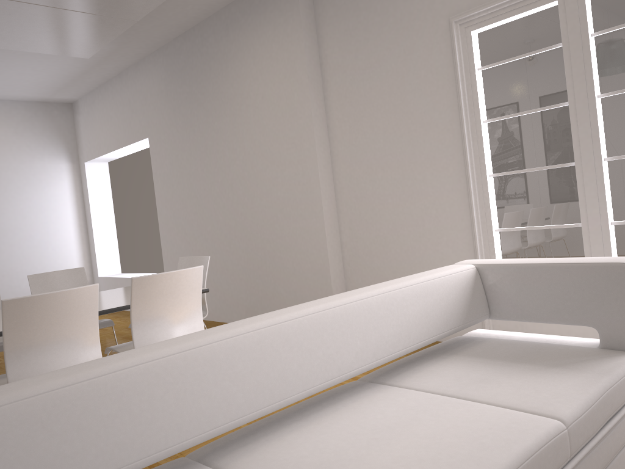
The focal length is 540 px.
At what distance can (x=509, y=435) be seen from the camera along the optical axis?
1434 mm

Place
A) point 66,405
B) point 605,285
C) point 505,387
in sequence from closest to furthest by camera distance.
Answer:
point 66,405, point 505,387, point 605,285

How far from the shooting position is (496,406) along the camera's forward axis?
1.66 metres

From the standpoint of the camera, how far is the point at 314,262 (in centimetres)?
521

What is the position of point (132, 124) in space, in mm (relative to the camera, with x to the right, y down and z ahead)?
(-2561, -1395, 7684)

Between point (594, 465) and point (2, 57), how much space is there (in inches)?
289

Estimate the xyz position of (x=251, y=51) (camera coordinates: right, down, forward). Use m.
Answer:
(-0.63, -1.77, 5.60)

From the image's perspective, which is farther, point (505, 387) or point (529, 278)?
point (529, 278)

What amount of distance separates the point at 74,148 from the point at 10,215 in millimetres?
1534

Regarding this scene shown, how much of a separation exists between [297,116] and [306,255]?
1.34 m

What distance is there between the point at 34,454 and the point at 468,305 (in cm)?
176

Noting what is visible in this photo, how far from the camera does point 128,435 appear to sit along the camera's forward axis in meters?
1.30

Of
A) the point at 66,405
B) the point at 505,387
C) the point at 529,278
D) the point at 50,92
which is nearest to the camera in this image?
the point at 66,405

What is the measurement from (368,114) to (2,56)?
4.76 metres

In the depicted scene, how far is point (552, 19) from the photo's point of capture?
362 centimetres

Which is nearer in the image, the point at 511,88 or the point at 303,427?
the point at 303,427

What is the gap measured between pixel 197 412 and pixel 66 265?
8.45 metres

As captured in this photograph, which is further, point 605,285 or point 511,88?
point 511,88

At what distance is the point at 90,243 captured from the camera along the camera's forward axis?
9.24 m

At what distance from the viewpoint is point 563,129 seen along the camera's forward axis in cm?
364

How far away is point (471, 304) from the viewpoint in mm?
2378

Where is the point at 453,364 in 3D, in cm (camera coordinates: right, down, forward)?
(55, 55, 210)

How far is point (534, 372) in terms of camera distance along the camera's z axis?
1.90 m
